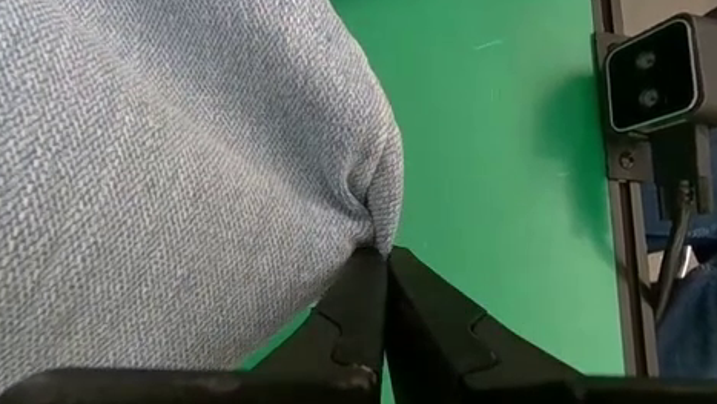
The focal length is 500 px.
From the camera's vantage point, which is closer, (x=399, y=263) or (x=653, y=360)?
(x=399, y=263)

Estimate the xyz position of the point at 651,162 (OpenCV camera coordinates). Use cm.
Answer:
(14.5, -2.0, 25.6)

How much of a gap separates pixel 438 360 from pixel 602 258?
0.215m

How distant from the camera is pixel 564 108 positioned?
0.262 meters

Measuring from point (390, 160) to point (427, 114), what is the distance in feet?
0.458

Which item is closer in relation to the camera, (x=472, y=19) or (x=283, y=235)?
(x=283, y=235)

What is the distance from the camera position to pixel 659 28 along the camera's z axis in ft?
0.750

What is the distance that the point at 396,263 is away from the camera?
98 millimetres

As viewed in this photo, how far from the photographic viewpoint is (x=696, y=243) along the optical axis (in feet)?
1.618

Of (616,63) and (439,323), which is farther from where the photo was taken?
(616,63)

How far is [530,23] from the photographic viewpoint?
10.44 inches

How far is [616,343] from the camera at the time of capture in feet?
0.804

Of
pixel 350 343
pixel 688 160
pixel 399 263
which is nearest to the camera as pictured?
pixel 350 343

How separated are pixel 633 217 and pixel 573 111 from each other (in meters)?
0.061

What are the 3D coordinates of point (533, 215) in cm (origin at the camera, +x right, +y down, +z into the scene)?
(8.3, 0.6, 24.5)

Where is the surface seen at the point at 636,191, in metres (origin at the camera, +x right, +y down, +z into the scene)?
(0.141, -0.006, 0.262)

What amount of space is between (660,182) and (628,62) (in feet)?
0.193

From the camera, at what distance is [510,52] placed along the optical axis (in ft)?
0.848

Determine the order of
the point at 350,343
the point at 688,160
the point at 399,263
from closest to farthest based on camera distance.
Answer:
1. the point at 350,343
2. the point at 399,263
3. the point at 688,160

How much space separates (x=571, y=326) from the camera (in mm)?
241

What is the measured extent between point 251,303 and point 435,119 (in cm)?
16.0

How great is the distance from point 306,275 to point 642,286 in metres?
0.215

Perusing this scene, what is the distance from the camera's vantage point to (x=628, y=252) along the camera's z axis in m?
0.257
